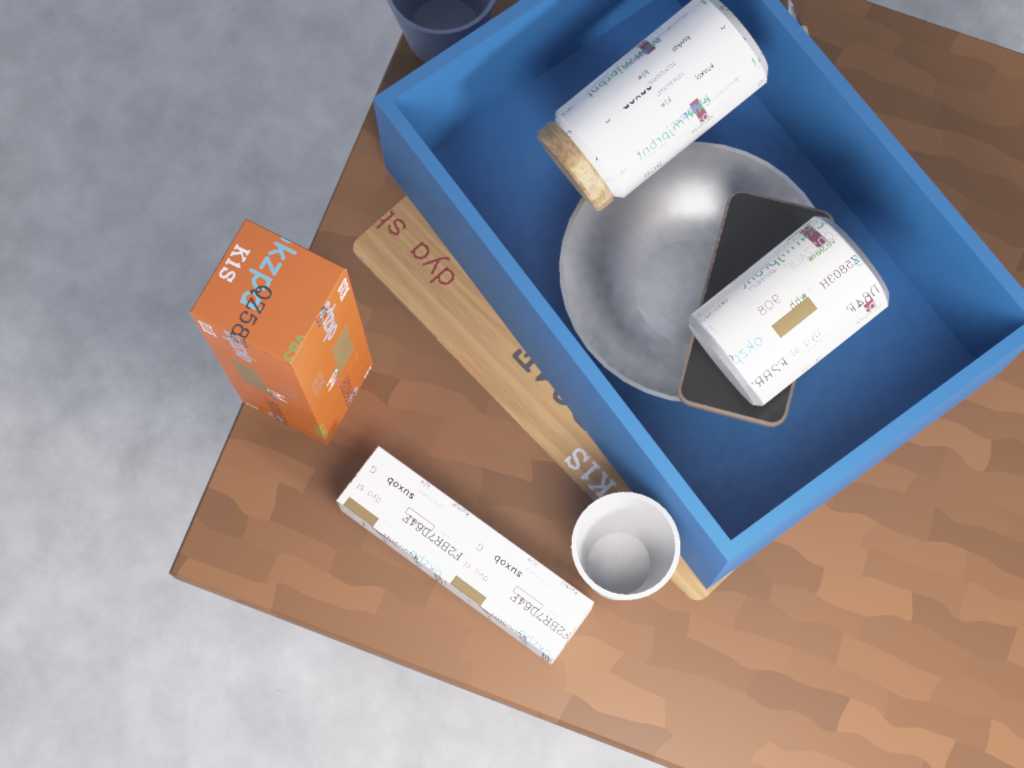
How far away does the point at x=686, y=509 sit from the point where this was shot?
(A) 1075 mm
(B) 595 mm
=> (A)
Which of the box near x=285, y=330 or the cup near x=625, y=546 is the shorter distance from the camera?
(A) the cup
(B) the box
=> (B)
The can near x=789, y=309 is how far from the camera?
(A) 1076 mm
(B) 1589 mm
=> (A)
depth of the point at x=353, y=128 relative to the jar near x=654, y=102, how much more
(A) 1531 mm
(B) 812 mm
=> (B)
